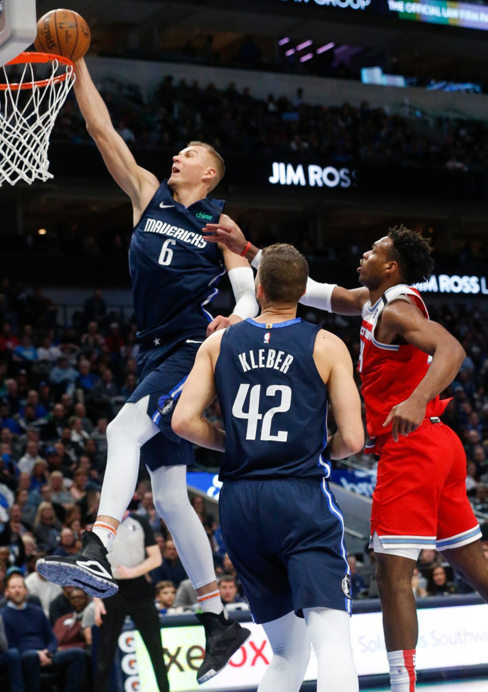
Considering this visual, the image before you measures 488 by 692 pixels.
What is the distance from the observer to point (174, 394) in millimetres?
4848

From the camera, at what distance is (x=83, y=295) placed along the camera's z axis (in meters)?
21.0

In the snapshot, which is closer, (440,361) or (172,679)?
(440,361)

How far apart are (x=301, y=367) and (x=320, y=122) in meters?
20.2

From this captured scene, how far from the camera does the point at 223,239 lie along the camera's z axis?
16.6 ft

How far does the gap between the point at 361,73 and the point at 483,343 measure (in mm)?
8950

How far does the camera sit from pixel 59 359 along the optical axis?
52.3ft

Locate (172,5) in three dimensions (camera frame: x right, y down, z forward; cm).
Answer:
(-189, -903, 2442)

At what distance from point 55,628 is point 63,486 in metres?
3.75

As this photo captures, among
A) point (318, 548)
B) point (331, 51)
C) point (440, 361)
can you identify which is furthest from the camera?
point (331, 51)

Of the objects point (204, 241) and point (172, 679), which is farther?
point (172, 679)

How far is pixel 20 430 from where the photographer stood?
14258 millimetres

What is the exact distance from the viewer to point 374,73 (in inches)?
1033

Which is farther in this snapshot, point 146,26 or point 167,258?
point 146,26

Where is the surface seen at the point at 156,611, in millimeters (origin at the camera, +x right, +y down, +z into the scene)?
(-763, 2321, 8062)

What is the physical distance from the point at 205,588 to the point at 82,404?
10178 millimetres

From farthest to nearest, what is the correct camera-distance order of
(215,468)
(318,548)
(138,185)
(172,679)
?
(215,468), (172,679), (138,185), (318,548)

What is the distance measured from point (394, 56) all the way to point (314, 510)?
27507 millimetres

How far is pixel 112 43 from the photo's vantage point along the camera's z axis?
990 inches

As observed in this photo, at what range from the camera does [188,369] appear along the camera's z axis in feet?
16.5

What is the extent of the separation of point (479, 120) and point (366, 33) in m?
5.37

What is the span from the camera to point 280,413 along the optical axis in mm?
3838

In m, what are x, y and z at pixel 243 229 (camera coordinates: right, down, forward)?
(-0.02, -2.72, 21.42)
